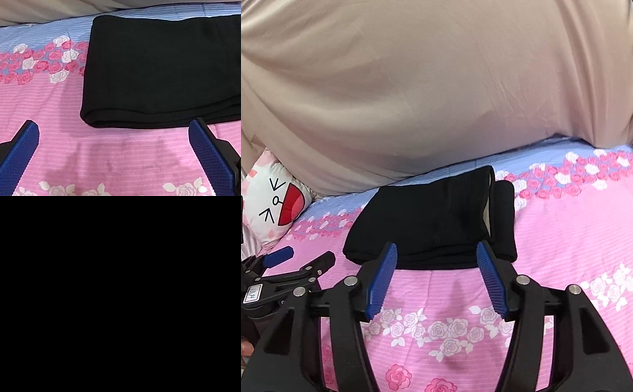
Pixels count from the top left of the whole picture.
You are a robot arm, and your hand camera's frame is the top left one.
Relative to the camera, the pink flowered bed @ (114, 172) sits at a depth of 8.2 inches.
The distance between the lens and the black pants @ (180, 74) is 9.1 inches.
The distance from the camera to the point at (50, 90) is 11.6 inches.
